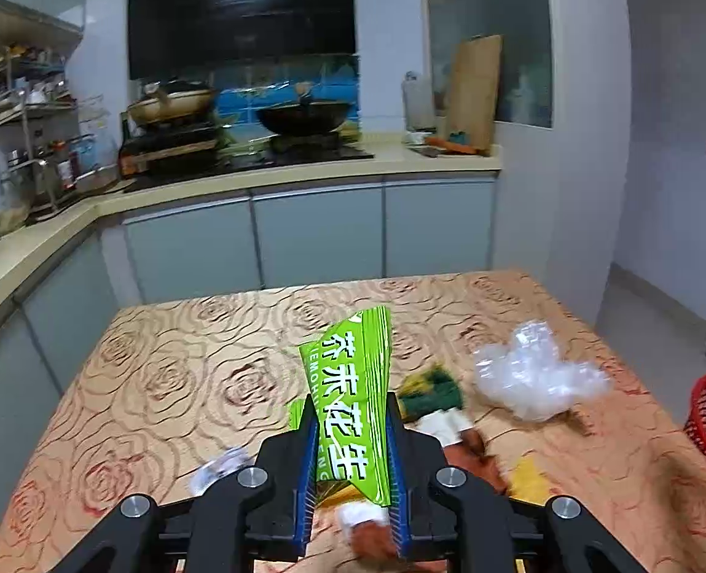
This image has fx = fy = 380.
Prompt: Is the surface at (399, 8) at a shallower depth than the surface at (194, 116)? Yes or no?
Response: no

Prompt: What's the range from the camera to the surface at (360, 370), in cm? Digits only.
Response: 10.9

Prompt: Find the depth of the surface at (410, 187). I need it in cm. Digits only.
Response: 106.6

